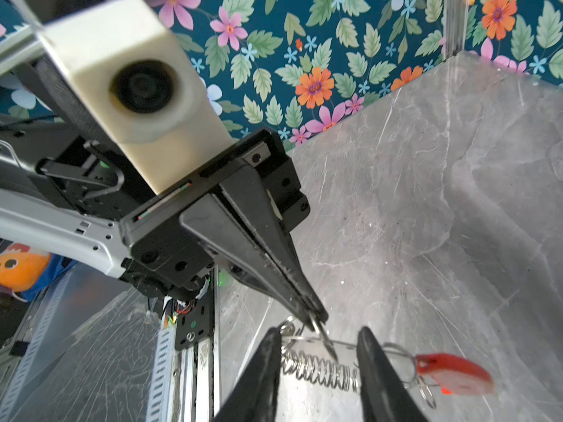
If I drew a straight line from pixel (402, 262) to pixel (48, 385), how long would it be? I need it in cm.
70.6

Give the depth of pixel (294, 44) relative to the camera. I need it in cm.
52.8

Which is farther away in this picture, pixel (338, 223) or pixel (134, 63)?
pixel (338, 223)

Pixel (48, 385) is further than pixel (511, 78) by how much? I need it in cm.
14.1

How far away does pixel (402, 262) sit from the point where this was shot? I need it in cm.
33.3

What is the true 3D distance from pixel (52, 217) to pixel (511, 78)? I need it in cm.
77.6

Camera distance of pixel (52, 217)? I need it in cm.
32.0

